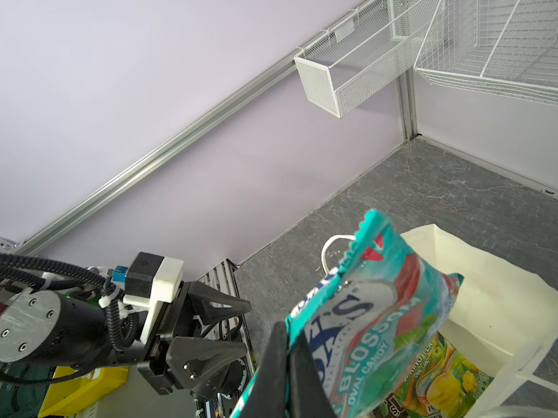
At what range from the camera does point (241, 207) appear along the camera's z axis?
0.697m

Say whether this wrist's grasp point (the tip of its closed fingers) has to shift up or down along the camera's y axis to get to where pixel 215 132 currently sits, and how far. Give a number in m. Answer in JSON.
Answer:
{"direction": "up", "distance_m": 0.220}

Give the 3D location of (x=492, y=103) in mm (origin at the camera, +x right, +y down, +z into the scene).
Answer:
(471, -217, 495)

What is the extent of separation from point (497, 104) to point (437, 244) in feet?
1.425

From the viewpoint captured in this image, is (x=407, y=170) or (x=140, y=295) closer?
(x=140, y=295)

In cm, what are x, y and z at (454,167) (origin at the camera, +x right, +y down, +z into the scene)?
(46.7, -10.4, 60.3)

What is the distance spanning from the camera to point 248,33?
0.484m

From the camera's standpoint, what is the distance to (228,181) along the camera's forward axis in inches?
25.26

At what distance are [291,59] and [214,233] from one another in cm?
48.4

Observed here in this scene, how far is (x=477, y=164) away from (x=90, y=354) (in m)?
0.815

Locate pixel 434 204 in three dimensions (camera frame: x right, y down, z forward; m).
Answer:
(0.385, -0.010, 0.570)

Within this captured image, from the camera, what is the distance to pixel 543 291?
0.224m

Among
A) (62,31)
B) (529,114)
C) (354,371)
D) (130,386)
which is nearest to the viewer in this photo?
(354,371)

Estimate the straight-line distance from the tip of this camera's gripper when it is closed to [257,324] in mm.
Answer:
560

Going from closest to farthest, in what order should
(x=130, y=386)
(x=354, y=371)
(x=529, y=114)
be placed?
1. (x=354, y=371)
2. (x=529, y=114)
3. (x=130, y=386)

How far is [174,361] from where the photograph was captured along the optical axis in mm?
247

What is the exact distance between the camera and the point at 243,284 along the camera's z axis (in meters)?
0.703

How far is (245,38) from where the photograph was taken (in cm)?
48.7

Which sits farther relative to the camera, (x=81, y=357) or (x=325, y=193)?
(x=325, y=193)

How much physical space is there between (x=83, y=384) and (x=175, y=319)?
0.733 meters

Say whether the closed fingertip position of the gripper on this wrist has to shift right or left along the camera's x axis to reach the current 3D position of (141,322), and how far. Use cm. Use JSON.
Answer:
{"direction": "left", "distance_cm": 16.0}

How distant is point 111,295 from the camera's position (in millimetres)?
235

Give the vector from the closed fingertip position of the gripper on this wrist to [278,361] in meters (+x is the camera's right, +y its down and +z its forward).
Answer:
(-0.002, -0.006, -0.026)

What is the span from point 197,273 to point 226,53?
599mm

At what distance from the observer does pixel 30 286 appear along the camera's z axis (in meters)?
0.244

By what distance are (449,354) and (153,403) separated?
2.183 feet
